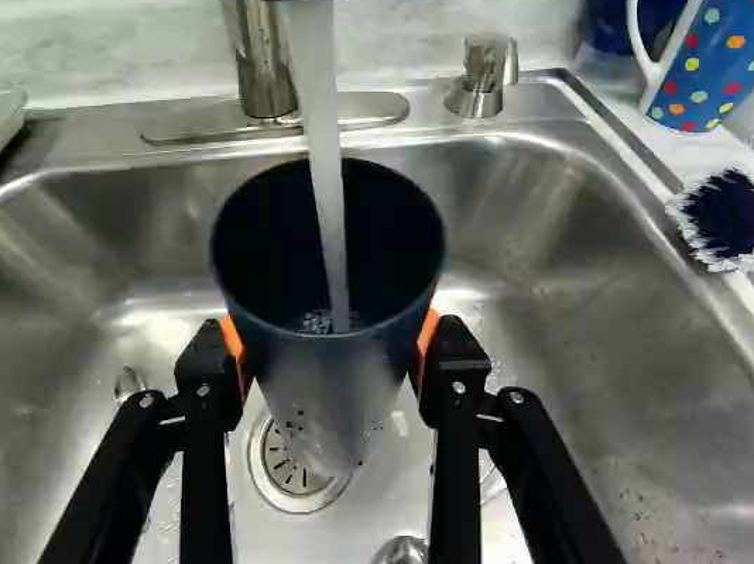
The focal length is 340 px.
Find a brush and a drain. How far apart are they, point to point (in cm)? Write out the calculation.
Brush: at (708, 207), depth ~ 19.9 cm
Drain: at (297, 489), depth ~ 33.1 cm
Difference across the image ~ 37.4 cm
Depth difference = 33.1 - 19.9 = 13.2 cm
Straight-line distance = sqrt(difference across the image**2 + depth difference**2) = sqrt(37.4**2 + 13.2**2) = 39.7 cm
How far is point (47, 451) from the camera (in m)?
0.329
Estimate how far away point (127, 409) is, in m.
0.114
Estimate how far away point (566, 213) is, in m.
0.293
